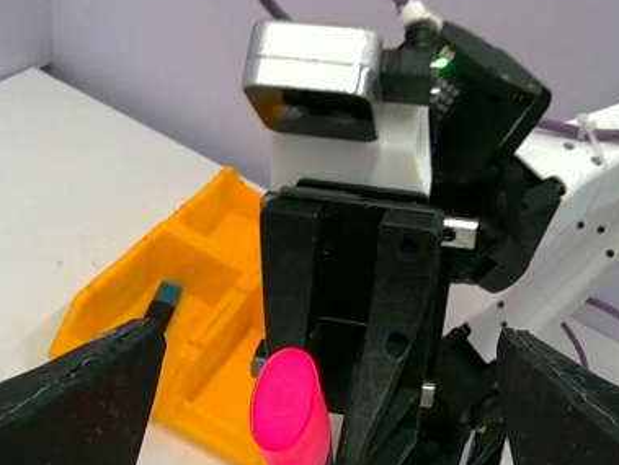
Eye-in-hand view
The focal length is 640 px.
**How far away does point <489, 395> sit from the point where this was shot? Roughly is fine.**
Along the camera's viewing axis, point <489, 395> is 582 mm out.

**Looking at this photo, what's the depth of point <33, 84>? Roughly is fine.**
The camera is separated from point <33, 84> by 972 mm.

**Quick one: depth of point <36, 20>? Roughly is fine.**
The camera sees point <36, 20> at a depth of 969 mm.

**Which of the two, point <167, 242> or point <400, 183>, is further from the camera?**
For point <167, 242> versus point <400, 183>, the deeper object is point <167, 242>.

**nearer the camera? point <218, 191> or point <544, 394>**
Comparing point <218, 191> with point <544, 394>, the nearer to the camera is point <544, 394>.

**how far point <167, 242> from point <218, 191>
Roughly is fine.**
The direct distance between point <167, 242> and point <218, 191> works out to 124 mm.

